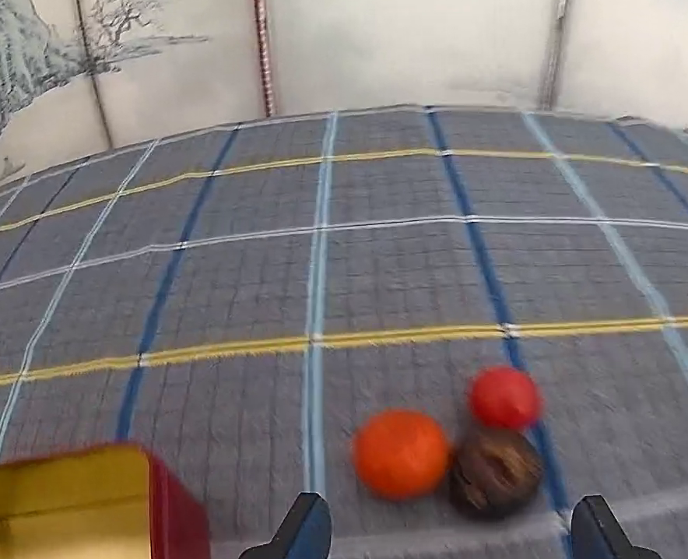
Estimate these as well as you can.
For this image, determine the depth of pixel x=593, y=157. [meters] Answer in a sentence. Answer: Looking through the camera, pixel x=593, y=157 is about 0.404 meters away.
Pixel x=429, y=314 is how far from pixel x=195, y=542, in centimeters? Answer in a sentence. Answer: The distance from pixel x=195, y=542 to pixel x=429, y=314 is 16.8 centimeters.
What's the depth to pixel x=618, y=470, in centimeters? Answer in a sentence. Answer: Pixel x=618, y=470 has a depth from the camera of 17.5 centimeters.
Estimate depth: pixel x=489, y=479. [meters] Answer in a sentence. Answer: From the viewpoint of this photo, pixel x=489, y=479 is 0.162 meters away.
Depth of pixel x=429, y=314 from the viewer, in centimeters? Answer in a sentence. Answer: The distance from the camera to pixel x=429, y=314 is 26.1 centimeters.
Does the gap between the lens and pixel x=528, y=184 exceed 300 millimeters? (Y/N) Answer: Y
